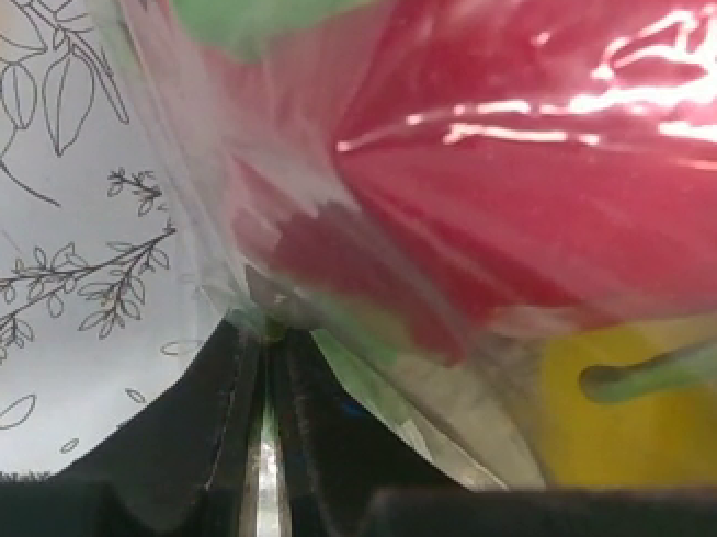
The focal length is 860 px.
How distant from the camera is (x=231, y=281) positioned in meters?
0.162

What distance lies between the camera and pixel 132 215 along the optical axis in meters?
0.150

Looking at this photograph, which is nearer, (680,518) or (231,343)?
(680,518)

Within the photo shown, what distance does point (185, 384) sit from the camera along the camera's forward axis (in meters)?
0.107

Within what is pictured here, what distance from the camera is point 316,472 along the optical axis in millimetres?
81

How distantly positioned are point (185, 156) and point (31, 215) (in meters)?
0.029

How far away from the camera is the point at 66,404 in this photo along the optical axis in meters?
0.169

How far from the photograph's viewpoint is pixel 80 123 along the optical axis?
0.138 m

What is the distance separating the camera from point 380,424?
97 millimetres

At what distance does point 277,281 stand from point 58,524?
12.7 cm

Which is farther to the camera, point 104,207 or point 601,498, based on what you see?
point 104,207

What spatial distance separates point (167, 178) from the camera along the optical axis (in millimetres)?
149

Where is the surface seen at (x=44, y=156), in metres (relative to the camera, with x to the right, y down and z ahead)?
(-0.053, -0.019, 0.139)

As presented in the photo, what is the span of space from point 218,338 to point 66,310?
0.045 m

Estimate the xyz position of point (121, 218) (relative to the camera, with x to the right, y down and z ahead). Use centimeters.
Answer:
(-4.2, -0.9, 14.9)
